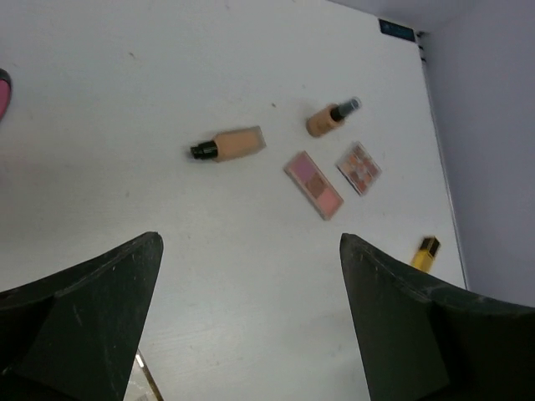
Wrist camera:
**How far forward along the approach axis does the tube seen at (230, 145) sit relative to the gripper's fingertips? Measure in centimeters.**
Roughly 24.5 cm.

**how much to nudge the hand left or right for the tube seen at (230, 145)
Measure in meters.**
For the tube seen at (230, 145): 0.036 m left.

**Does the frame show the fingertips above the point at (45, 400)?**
Yes.

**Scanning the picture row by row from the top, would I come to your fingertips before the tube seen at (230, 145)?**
No.

